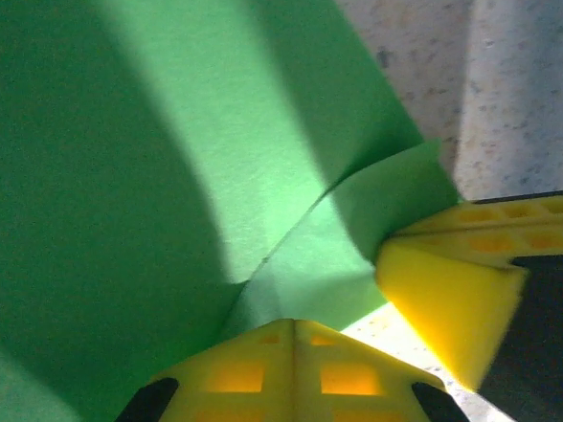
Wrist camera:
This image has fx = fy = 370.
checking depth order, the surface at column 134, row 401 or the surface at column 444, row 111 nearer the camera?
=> The surface at column 134, row 401
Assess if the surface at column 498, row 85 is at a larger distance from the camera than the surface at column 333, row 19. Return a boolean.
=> True
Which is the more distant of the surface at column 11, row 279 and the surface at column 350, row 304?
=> The surface at column 350, row 304
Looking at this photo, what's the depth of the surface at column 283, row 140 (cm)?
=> 8.1 cm
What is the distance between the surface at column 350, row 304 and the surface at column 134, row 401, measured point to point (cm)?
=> 7.0 cm
